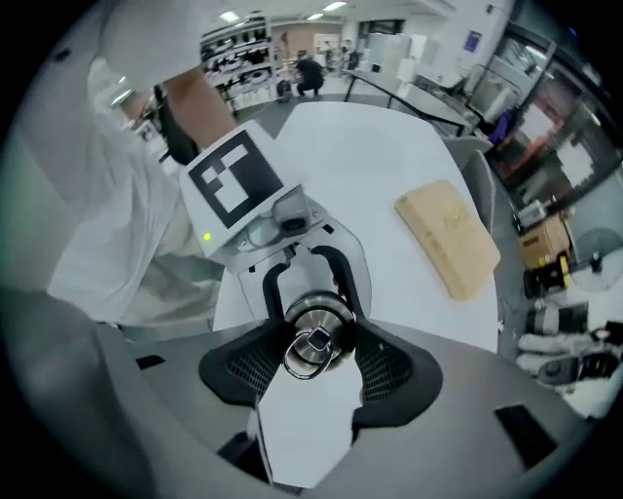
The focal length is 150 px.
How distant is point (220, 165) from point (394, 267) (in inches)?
10.66

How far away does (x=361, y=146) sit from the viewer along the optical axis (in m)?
0.35

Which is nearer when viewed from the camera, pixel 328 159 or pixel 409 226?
pixel 409 226

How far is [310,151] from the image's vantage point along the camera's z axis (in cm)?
34.8

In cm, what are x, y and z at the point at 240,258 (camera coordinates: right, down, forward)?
(-7.0, 0.9, 12.4)

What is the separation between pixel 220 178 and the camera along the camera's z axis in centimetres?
8.7

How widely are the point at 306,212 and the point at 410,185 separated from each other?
12.95 inches

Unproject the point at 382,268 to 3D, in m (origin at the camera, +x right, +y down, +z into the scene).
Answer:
(0.109, 0.034, 0.240)

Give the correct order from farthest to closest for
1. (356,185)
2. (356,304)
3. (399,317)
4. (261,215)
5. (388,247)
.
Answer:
(356,185) → (388,247) → (399,317) → (356,304) → (261,215)

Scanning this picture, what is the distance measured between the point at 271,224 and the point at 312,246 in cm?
4.2

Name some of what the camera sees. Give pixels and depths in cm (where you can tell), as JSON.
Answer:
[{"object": "pale wooden block", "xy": [449, 237], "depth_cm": 21.4}, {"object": "lid", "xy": [312, 317]}, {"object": "white round table", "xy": [359, 167], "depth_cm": 32.4}]

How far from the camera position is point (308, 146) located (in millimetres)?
357

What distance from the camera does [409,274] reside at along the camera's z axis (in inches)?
9.23

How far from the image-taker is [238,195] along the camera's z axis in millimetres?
94

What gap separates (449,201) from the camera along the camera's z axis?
238mm

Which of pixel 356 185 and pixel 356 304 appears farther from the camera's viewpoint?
pixel 356 185

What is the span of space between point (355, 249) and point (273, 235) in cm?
7.5

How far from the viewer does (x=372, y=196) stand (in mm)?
293
